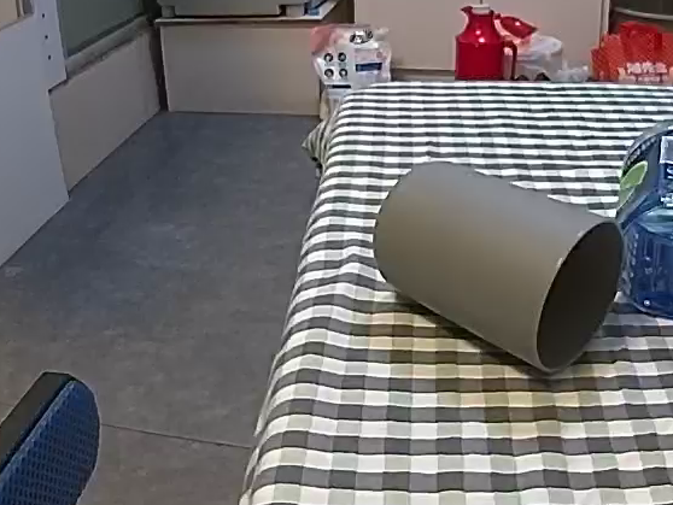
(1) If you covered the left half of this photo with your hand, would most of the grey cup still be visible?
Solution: yes
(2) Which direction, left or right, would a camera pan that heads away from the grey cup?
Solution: left
